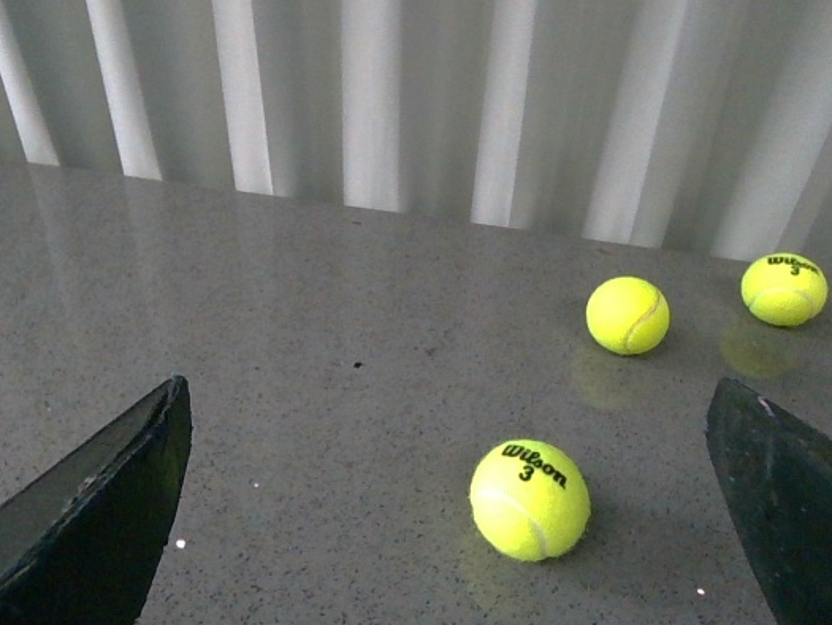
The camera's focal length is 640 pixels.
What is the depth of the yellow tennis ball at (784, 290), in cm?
58.9
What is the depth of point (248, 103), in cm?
73.6
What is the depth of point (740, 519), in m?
0.092
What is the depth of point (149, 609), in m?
0.344
